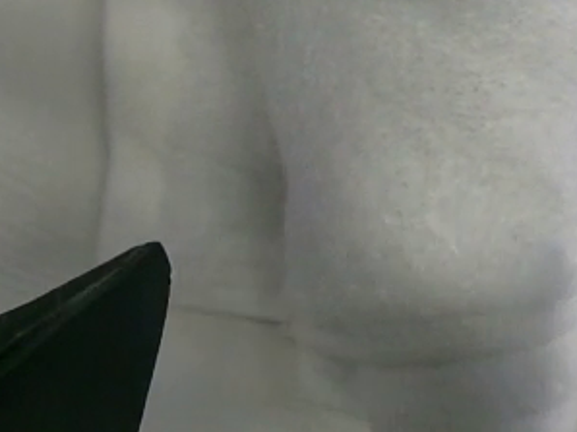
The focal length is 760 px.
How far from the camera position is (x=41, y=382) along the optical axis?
10.3cm

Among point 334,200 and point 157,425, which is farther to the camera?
point 157,425

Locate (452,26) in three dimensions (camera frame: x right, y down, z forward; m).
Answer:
(0.033, -0.039, 0.151)

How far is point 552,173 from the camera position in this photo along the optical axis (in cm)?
15.4

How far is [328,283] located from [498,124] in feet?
0.16

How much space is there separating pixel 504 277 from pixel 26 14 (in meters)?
0.16

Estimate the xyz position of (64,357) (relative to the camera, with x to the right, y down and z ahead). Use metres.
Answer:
(-0.030, 0.019, 0.110)

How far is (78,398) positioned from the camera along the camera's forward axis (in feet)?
0.38

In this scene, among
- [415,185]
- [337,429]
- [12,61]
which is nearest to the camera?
[415,185]

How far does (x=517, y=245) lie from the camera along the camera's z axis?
15.4cm

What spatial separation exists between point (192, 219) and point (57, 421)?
5.17 inches

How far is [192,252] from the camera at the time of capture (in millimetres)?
238

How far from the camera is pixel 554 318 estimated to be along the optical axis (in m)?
0.16

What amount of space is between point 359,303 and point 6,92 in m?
0.13

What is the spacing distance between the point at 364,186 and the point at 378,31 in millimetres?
32

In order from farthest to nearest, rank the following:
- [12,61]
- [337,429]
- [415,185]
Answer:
1. [337,429]
2. [12,61]
3. [415,185]

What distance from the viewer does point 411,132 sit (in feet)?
0.51

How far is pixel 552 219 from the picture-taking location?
0.508ft

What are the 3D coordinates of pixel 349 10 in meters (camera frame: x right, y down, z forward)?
(0.013, -0.043, 0.157)

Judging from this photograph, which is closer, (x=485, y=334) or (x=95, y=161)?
(x=485, y=334)

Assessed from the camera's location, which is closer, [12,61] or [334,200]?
[334,200]

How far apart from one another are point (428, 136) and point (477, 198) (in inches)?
0.64

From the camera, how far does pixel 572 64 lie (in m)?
0.15
